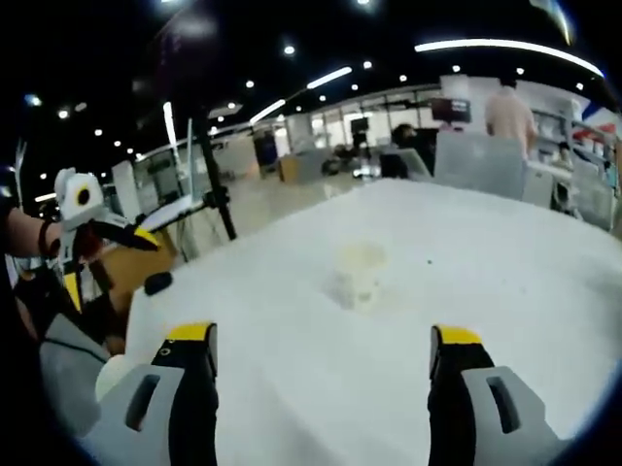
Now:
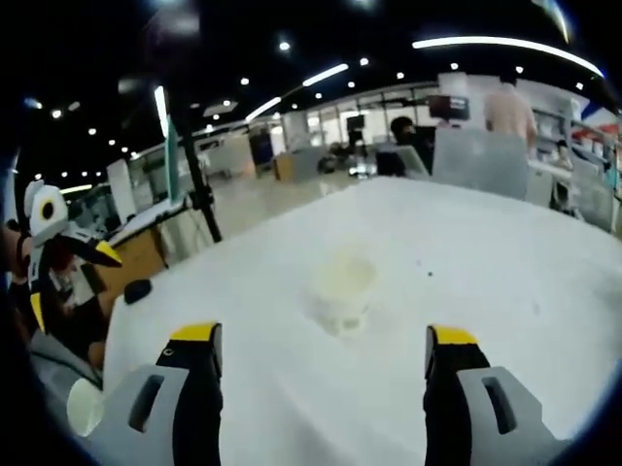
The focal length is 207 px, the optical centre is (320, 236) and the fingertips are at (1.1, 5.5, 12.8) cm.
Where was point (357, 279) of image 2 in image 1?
[366, 271]
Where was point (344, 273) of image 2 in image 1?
[353, 266]
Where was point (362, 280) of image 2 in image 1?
[371, 272]
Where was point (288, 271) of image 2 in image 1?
[305, 262]
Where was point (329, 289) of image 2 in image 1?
[340, 280]
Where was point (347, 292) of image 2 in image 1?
[356, 282]
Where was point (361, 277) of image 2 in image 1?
[369, 269]
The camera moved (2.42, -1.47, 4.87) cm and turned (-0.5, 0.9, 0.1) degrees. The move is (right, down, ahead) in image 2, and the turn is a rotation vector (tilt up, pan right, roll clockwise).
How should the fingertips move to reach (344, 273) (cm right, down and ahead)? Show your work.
In image 1: (353, 266)
Lens distortion: small
With the camera's turn undone = (353, 266) rotated by (0.5, -0.9, -0.1) degrees = (350, 264)
Shift in y = 264 − 273 = -9 px, too small to triangulate
Estimated depth ≈ 22.1 cm
Right of the camera = (x − centre x) × depth / focal length = (344 − 320) × 22.1 / 207 = 2.6 cm
Down from the camera = (y − centre y) × depth / focal length = (273 − 236) × 22.1 / 207 = 4.0 cm
Offset = (right, down, depth) − fingertips = (2.6, 4.0, 22.1) − (1.1, 5.5, 12.8) = (1.5, -1.5, 9.3) cm
Is that point where the fingertips would close? no
